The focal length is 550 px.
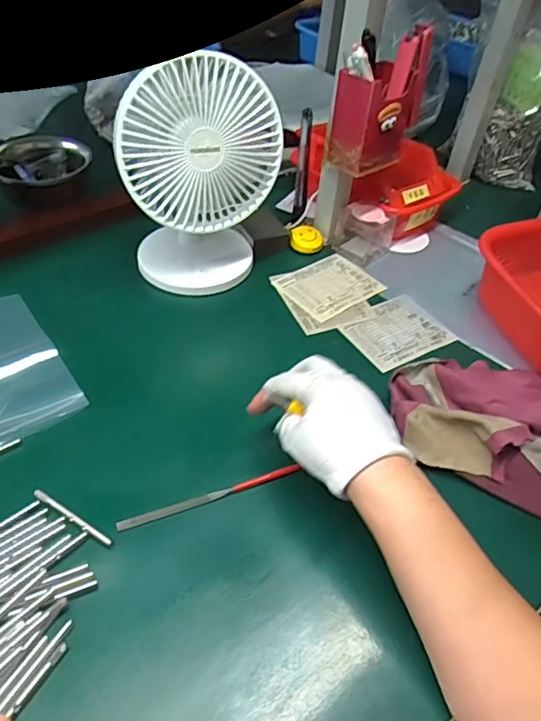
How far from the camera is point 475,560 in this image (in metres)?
0.36

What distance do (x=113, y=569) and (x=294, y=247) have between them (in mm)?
454

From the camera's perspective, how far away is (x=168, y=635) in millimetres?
366

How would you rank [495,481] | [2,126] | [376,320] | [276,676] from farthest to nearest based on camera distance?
[2,126] > [376,320] > [495,481] > [276,676]

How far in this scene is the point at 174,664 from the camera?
355 millimetres

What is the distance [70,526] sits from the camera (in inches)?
16.21

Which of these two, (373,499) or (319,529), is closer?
(373,499)

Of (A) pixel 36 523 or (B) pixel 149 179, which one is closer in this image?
(A) pixel 36 523

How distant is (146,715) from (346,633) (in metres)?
0.14

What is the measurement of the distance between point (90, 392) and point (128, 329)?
0.09 m

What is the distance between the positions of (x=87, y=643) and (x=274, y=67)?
100.1cm

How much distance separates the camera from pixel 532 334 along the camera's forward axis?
54.7 centimetres

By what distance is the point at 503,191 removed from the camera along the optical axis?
0.91 metres

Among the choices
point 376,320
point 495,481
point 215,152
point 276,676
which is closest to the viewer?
point 276,676

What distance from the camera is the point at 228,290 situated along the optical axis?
24.95 inches

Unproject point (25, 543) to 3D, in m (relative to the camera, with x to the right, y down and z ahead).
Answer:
(-0.179, 0.133, 0.399)

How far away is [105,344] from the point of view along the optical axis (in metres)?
0.55

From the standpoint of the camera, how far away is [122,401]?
50.3 cm

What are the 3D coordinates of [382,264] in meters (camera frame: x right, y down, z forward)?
(0.146, -0.125, 0.714)

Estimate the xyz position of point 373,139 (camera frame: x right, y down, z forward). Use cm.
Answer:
(11.1, -23.6, 58.7)

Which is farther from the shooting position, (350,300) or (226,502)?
(350,300)

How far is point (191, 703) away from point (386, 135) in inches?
21.89

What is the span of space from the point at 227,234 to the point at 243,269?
0.06 meters
